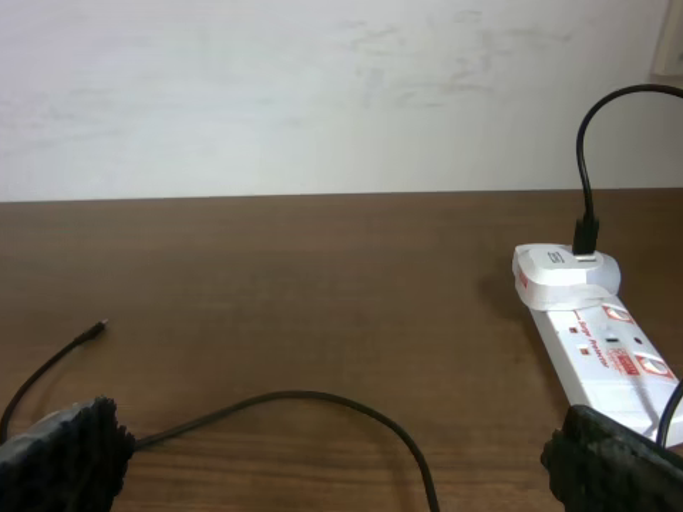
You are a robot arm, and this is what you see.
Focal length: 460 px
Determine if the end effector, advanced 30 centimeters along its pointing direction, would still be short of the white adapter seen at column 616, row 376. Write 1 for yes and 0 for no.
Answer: 0
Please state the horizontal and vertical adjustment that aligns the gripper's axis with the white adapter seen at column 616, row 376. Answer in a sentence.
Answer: To line the gripper up with the white adapter seen at column 616, row 376 in its own frame, it should move 17.2 centimeters right and 11.8 centimeters down.
